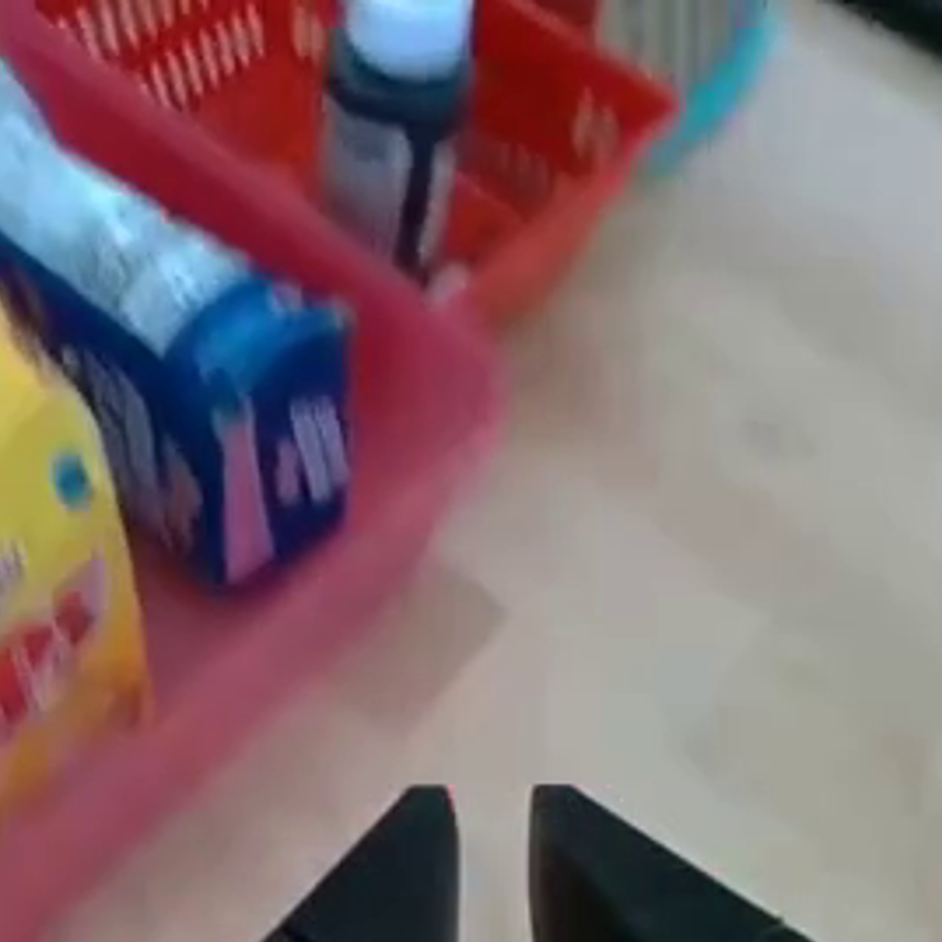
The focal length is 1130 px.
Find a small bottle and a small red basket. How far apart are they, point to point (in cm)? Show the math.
Small bottle: pixel (397, 75), depth ≈ 25.5 cm
Small red basket: pixel (218, 57), depth ≈ 35.6 cm
Gap across the image ≈ 7.8 cm
Depth gap = 35.6 − 25.5 = 10.1 cm
Distance = √(gap across the image² + depth gap²) = √(7.8² + 10.1²) = 12.8 cm
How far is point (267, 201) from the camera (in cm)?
26.0
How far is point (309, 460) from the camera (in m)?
0.25
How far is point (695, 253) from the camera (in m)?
0.36
